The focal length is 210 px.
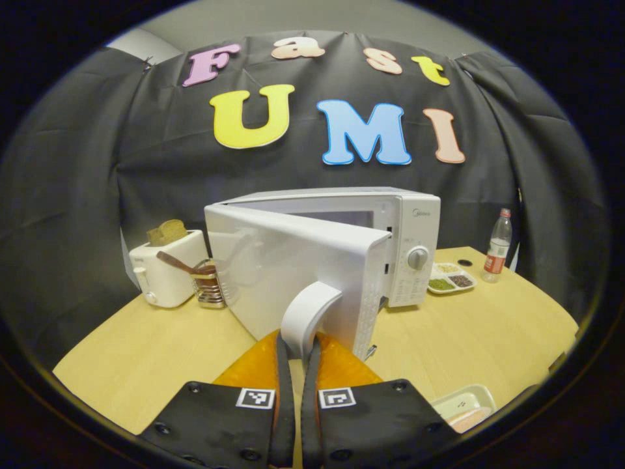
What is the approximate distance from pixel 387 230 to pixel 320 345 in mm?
308

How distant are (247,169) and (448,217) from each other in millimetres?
849

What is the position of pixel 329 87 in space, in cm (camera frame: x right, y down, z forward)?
(8.5, -67.0, 63.9)

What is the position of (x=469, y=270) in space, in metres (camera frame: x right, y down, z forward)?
(0.521, 0.127, 0.536)

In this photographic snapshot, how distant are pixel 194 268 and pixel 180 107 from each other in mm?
791

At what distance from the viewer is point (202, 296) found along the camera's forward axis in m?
0.44

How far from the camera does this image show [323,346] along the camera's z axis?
0.360 ft

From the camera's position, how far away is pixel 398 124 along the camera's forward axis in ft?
2.25

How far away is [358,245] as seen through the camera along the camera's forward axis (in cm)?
11.0

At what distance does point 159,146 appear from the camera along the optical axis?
2.020 feet

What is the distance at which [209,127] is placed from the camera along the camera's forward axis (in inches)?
25.05

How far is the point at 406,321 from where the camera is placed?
1.197 feet

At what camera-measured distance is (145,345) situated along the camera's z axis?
26.3cm

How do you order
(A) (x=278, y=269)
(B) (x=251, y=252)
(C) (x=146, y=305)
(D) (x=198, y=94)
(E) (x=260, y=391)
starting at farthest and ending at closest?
(D) (x=198, y=94)
(C) (x=146, y=305)
(B) (x=251, y=252)
(A) (x=278, y=269)
(E) (x=260, y=391)

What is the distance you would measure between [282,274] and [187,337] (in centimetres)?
34.1

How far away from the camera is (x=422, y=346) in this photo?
28.4cm

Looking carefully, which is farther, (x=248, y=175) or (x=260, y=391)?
(x=248, y=175)

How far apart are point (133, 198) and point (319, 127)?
843mm

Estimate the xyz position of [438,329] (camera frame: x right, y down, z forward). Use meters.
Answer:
(0.258, 0.211, 0.321)

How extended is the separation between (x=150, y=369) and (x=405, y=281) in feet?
1.72

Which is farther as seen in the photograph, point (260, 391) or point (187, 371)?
point (187, 371)

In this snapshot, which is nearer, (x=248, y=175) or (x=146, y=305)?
(x=146, y=305)

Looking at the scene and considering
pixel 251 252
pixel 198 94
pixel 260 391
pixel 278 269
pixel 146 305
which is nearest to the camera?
pixel 260 391
